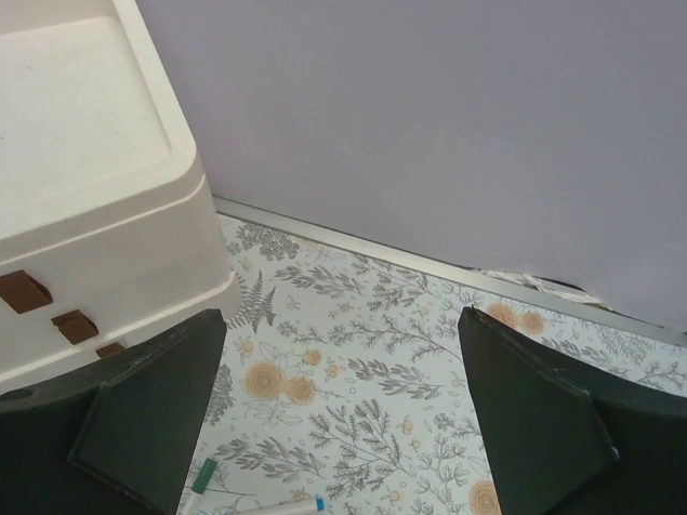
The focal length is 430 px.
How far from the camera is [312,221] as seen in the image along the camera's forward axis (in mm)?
565

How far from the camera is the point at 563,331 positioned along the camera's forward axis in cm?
52.0

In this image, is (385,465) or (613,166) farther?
(385,465)

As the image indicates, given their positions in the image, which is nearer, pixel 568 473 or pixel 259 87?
pixel 568 473

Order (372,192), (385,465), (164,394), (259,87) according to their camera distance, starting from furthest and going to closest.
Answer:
(372,192), (385,465), (259,87), (164,394)

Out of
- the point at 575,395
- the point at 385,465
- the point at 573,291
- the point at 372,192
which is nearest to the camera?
the point at 575,395

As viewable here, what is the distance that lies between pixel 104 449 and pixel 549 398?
0.09 meters

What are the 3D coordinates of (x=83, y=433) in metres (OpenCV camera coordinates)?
(-0.044, 0.030, 0.070)

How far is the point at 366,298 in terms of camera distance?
1.679 ft

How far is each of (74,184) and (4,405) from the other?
0.24 m

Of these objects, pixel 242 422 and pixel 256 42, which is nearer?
pixel 256 42

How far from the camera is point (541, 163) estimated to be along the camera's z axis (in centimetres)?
39.5

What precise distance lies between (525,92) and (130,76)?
11.87 inches

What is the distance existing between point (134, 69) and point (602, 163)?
39.3cm

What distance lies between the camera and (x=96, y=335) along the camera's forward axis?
0.37 m

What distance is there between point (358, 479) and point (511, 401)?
1.223ft

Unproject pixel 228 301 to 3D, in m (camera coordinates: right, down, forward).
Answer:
(-0.122, 0.047, 0.450)

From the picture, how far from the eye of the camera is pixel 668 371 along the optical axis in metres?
0.51

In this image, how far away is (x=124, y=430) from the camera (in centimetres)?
8.3

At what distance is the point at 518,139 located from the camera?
37.7 centimetres

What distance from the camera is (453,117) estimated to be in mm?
376

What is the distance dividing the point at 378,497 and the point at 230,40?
44.8 cm

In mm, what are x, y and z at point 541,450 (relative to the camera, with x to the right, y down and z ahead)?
(41, 40, 87)
